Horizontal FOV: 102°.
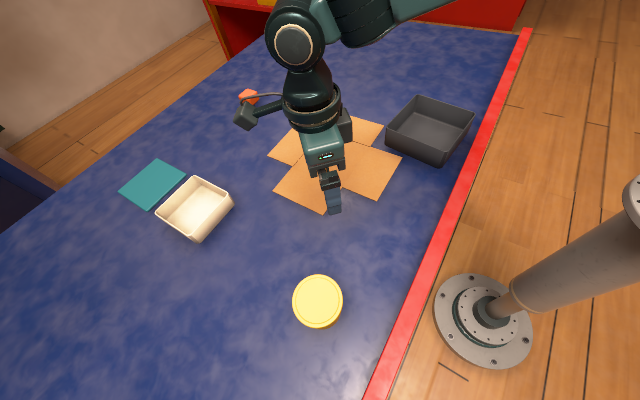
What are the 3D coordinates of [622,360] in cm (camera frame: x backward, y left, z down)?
(-100.7, -117.8, 62.5)

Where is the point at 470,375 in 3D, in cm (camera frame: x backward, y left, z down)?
(-103.8, -60.5, 70.5)

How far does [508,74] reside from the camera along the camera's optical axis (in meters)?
0.754

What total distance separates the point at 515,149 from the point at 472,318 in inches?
45.90

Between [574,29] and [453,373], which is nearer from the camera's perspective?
[453,373]

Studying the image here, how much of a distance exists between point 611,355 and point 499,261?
481 mm

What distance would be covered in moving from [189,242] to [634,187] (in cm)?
84.7

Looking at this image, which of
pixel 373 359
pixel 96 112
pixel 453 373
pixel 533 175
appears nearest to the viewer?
pixel 373 359

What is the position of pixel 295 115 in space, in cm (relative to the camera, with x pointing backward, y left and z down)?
(-28.2, 2.7, -9.2)

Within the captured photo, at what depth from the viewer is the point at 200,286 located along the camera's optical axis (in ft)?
1.758

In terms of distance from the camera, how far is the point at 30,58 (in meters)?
2.249

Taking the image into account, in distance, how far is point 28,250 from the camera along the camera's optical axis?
643mm

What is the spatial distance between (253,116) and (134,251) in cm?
50.8

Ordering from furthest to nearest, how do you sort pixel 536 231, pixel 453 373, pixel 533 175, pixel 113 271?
pixel 533 175, pixel 536 231, pixel 453 373, pixel 113 271

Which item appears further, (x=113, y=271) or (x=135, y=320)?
(x=113, y=271)

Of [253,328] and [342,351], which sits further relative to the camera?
[253,328]

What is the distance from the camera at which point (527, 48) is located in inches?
87.06

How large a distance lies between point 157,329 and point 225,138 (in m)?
0.526

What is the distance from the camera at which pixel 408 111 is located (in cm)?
71.1

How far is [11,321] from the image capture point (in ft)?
1.786

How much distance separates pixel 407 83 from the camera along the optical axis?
0.829m

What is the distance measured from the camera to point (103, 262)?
23.51 inches

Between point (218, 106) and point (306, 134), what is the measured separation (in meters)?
0.715
